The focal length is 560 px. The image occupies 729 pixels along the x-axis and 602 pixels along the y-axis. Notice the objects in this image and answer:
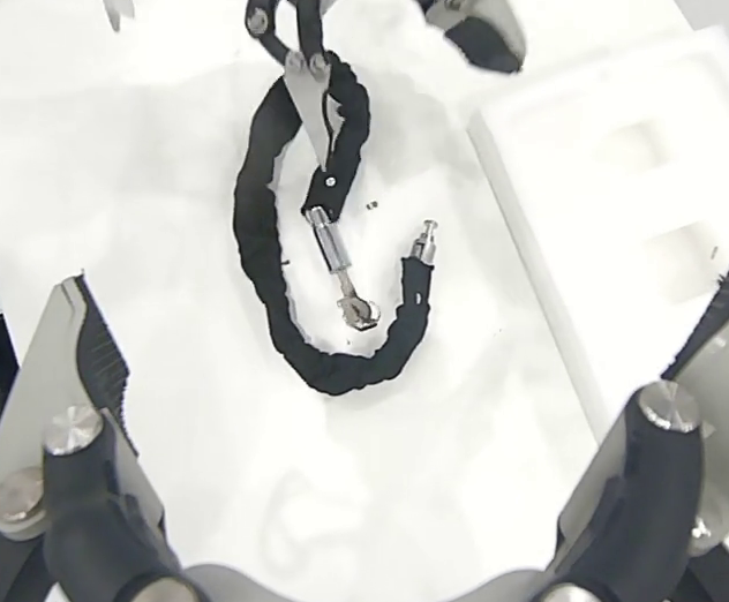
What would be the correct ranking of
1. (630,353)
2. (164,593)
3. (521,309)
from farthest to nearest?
1. (521,309)
2. (630,353)
3. (164,593)

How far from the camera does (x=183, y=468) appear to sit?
16.29 inches

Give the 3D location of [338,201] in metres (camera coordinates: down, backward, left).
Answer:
(-0.077, -0.420, 0.021)

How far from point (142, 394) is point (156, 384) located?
0.012 m

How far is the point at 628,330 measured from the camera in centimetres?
38.3

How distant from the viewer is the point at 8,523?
8.4 centimetres

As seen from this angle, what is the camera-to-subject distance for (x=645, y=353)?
1.250 ft

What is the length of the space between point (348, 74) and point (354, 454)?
288 mm

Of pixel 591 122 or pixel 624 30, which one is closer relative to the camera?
pixel 591 122

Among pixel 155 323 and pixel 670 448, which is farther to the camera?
pixel 155 323

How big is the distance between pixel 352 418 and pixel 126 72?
33.9 cm

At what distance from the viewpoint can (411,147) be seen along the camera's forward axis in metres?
0.434

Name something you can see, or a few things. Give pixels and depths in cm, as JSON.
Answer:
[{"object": "lock", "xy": [263, 260], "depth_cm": 41.5}]

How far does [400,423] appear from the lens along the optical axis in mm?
411

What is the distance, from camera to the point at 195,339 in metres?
0.424

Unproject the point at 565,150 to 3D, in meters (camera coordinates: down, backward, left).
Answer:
(-0.112, -0.393, -0.149)

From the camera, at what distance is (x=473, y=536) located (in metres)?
0.399

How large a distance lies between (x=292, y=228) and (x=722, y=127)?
0.341 m
